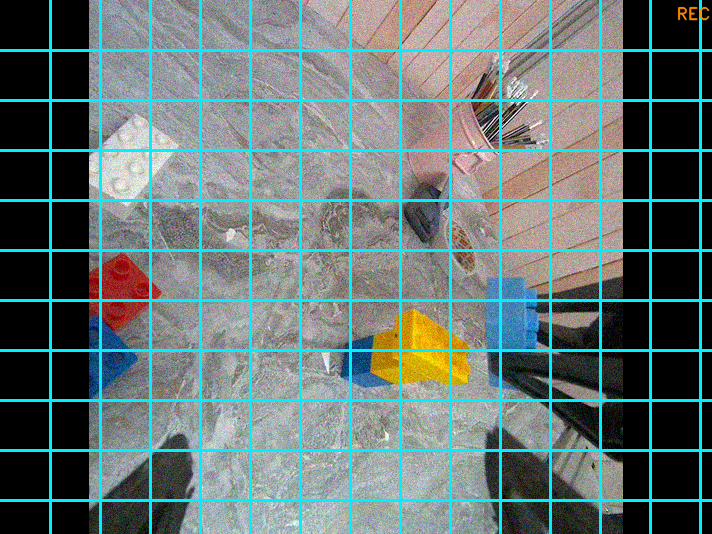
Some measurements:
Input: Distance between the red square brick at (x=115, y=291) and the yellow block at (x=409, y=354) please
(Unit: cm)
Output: 18.3 centimeters
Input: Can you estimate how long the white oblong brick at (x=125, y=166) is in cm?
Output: 6.5 centimeters
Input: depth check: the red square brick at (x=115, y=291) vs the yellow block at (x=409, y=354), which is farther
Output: The yellow block
